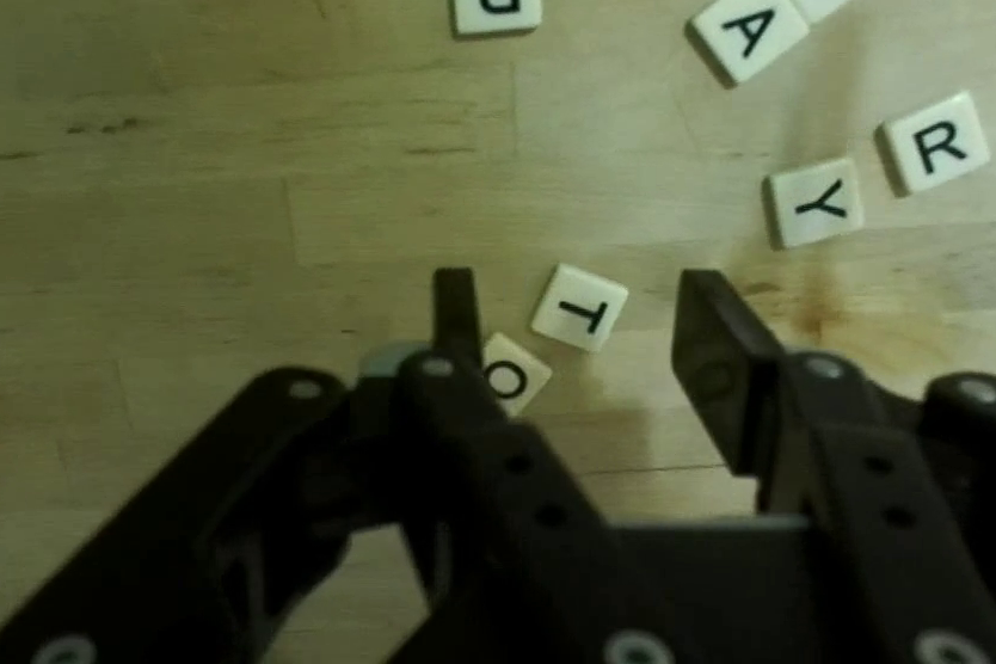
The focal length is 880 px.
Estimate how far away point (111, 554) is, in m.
0.089
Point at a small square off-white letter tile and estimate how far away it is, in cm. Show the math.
Position in the image: (584, 297)
Opposite edges: (546, 293), (613, 324)
Apparent size = √((613 − 546)² + (324 − 293)²) = 74 px
True size ≈ 1.9 cm
Distance = focal length × true size / apparent size = 880 × 1.9 / 74 = 22.6 cm
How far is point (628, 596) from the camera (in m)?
0.074
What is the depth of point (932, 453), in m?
0.115
